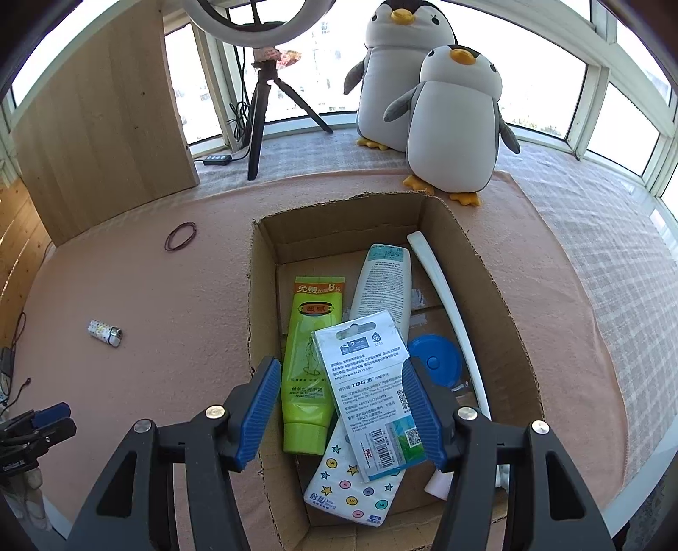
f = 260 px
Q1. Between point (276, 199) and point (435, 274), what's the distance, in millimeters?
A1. 233 mm.

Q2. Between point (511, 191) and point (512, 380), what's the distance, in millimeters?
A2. 320 mm.

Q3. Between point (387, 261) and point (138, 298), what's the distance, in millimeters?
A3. 303 mm.

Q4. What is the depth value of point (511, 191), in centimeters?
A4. 32.4 cm.

